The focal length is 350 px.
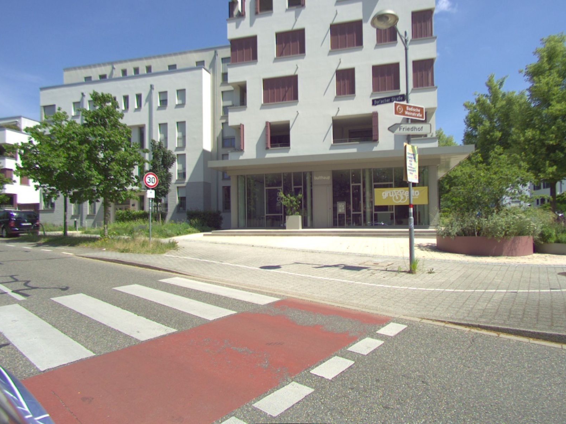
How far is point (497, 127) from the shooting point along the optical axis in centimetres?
3254

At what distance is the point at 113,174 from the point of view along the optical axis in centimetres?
1532

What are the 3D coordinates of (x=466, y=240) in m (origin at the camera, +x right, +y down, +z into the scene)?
(5.95, 0.89, 11.28)

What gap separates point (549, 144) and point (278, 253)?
754 inches

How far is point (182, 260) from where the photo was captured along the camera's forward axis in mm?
10578

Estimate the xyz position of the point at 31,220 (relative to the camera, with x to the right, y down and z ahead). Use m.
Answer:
(-15.51, 0.49, 22.24)

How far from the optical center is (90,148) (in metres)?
15.8

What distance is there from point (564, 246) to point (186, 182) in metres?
27.3

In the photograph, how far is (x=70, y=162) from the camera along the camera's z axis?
1629 cm

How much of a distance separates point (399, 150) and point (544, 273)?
12.1 m

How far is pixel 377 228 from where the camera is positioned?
20692mm

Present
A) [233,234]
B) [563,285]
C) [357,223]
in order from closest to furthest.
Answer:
[563,285], [233,234], [357,223]

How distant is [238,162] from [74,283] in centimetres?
1466

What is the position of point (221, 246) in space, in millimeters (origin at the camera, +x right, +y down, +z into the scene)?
(-2619, 1431, 15209)

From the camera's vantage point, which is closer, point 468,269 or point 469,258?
point 468,269

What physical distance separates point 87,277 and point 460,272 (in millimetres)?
8559

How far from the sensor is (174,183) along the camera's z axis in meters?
31.9

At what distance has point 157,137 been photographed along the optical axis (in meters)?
32.5

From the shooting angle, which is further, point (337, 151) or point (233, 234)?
point (337, 151)

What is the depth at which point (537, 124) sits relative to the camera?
22519mm

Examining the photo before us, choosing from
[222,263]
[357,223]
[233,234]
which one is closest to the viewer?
[222,263]

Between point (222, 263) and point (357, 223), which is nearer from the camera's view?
point (222, 263)

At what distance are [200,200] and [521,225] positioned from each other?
2516cm
